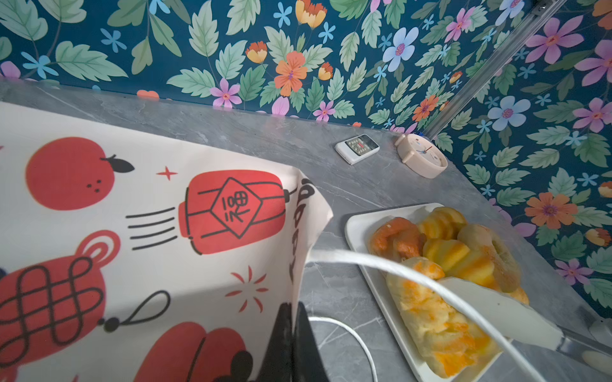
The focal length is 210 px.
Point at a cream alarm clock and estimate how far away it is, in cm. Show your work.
Pixel: (419, 153)
Opposite edges: (398, 138), (441, 171)
Span in pixels = sqrt((441 - 398)^2 + (171 - 138)^2) = 54 px
True span: about 13.2 cm
Depth = focal length * true span / span in pixels = 210 * 13.2 / 54 = 51.3 cm
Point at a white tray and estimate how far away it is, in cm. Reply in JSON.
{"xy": [364, 223], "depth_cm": 35.1}
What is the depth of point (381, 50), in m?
0.478
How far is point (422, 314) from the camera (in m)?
0.228
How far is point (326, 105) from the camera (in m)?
0.532
